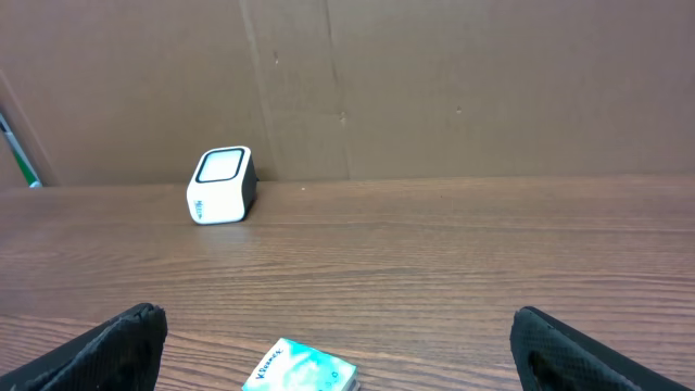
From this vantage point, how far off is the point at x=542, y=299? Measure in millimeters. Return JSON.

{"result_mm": 333}

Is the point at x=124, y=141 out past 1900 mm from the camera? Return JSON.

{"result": false}

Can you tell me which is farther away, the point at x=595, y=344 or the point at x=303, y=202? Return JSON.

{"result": "point at x=303, y=202"}

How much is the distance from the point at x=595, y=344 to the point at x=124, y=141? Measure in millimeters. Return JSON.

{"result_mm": 886}

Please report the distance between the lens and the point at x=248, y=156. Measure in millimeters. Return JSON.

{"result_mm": 590}

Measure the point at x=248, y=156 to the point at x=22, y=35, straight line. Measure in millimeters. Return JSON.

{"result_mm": 567}

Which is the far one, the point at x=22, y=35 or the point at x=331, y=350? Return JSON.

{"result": "point at x=22, y=35"}

